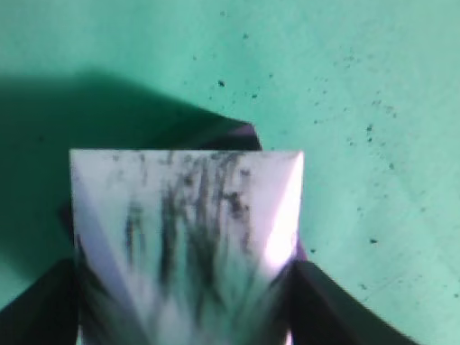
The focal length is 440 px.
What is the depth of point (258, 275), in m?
0.100
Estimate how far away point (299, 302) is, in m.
0.105
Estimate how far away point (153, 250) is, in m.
0.097
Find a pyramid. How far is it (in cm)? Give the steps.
Location: (184, 221)
Opposite edges: (79, 270), (289, 270)
Span in pixels = 289 - 79 = 210 px
True span ≈ 4.9 cm
Distance = focal length × true span / span in pixels = 440 × 4.9 / 210 = 10.3 cm
